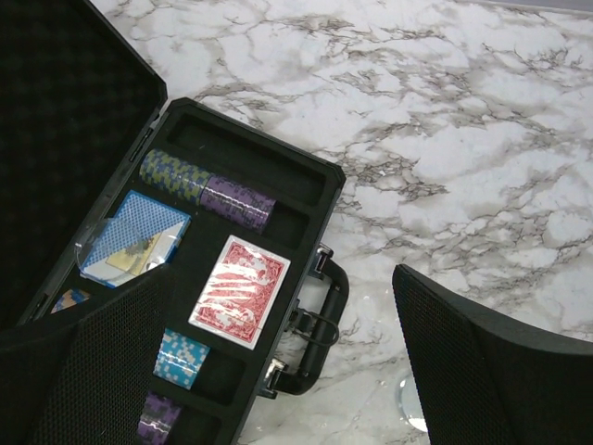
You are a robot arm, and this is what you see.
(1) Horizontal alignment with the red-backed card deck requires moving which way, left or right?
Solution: Left.
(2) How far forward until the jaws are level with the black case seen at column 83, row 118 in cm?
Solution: ~22cm.
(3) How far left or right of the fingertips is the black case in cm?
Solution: Left 20cm.
